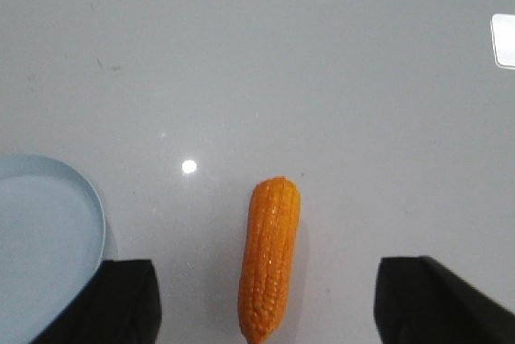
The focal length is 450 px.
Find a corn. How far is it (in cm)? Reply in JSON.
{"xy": [274, 208], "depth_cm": 37.0}
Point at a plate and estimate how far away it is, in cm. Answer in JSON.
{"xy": [34, 213], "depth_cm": 42.1}
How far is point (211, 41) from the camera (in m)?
0.527
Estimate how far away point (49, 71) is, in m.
0.509
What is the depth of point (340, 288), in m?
0.381
